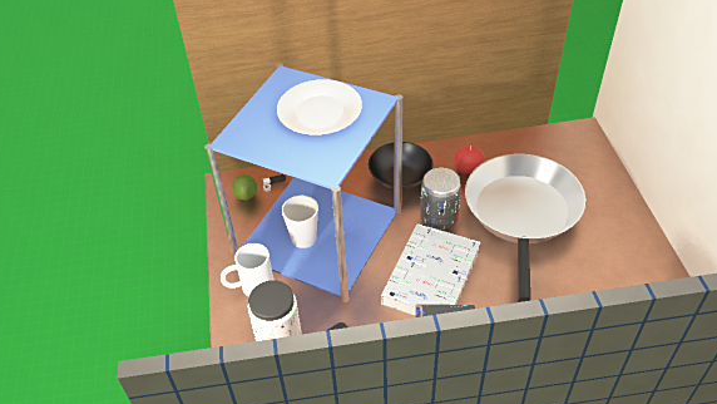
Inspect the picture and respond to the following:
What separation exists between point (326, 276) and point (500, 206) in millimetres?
405

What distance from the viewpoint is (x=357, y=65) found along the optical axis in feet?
6.112

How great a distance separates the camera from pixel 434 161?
5.501 ft

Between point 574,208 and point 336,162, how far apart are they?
570 mm

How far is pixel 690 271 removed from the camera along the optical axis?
1437 mm

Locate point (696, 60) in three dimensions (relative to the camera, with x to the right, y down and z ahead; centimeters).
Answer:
(58.2, -24.4, 131.7)

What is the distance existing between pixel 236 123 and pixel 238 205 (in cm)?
32.7

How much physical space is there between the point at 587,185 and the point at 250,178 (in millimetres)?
726

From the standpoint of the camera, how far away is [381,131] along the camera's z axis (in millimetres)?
2037

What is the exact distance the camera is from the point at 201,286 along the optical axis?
250.2 cm

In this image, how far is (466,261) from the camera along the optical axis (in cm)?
144.2

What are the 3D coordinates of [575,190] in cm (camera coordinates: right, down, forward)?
(44.9, -2.4, 155.6)

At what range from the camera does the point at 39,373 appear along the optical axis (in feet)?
7.495

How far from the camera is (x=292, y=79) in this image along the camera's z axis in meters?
1.397

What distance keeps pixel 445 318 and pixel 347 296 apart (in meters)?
0.653

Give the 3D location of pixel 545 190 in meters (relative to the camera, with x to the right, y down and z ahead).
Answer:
(0.399, -0.025, 1.599)

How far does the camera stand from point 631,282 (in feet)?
4.699

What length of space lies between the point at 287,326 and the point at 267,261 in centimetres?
15.0
